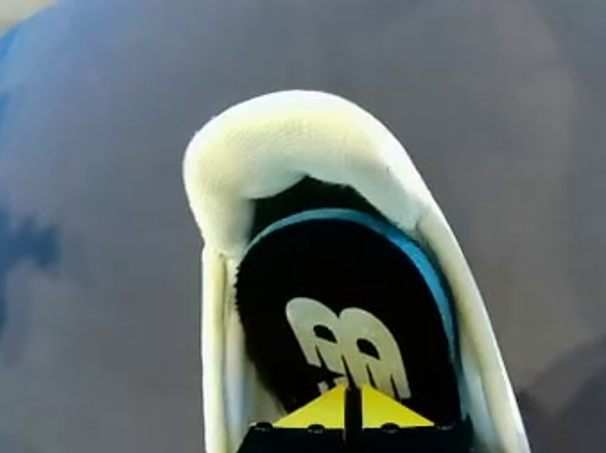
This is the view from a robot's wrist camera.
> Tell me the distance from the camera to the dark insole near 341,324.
3.6 in
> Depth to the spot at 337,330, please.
3.7 in
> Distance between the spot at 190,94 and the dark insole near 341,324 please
8.0 in
